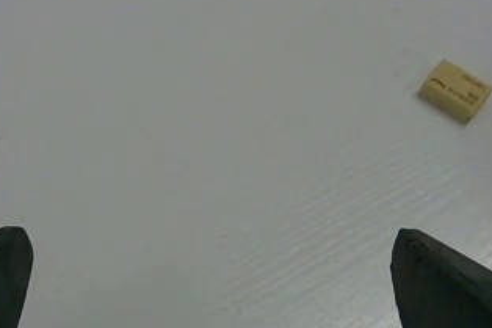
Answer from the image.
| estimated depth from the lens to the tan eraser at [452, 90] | 13.1 inches |
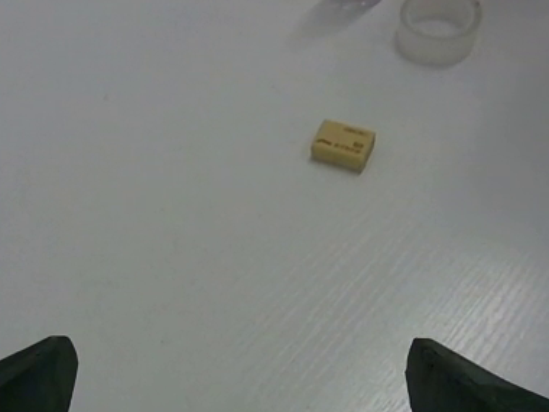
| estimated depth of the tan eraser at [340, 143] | 12.7 inches |
